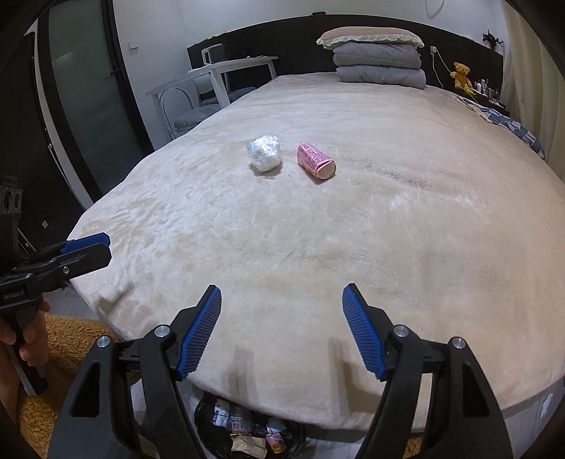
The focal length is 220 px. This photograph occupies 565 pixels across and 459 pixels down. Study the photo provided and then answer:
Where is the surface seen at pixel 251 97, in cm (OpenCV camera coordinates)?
(-13.5, -65.9, 89.0)

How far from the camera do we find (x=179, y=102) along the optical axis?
4.335ft

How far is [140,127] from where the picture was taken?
52.41 inches

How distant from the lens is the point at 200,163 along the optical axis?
379 mm

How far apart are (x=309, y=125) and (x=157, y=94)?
1199 millimetres

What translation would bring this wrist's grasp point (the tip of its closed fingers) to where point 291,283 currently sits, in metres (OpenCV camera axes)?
(0.009, 0.009, 0.067)

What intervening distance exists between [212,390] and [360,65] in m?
1.56

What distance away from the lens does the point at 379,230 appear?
21.2 cm

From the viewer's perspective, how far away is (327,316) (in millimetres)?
170

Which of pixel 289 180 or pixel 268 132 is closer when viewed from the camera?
pixel 289 180

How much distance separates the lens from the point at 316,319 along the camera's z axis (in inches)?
6.70

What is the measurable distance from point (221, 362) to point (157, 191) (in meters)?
0.32

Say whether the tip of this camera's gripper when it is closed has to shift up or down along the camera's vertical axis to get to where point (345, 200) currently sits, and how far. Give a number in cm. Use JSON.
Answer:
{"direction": "up", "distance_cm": 7.8}

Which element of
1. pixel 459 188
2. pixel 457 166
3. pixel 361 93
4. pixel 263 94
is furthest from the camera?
pixel 263 94

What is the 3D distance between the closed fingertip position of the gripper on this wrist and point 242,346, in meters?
0.08

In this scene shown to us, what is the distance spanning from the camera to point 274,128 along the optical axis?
0.45 meters

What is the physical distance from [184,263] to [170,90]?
1623mm

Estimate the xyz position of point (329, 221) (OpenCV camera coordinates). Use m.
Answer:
(0.055, -0.015, 0.235)

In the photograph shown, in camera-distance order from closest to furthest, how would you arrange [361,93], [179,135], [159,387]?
[159,387] < [361,93] < [179,135]

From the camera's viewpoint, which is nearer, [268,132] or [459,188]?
[459,188]

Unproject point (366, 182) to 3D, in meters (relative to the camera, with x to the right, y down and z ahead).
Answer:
(0.115, -0.069, 0.268)

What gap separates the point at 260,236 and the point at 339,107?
515 mm

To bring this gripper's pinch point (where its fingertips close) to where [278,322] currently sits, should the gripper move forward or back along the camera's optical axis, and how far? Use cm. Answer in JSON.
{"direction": "forward", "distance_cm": 4.5}

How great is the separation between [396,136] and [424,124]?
15.1cm

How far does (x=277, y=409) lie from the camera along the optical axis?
0.14 metres

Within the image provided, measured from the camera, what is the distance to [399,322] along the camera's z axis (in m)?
0.15

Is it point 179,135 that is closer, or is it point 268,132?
point 268,132
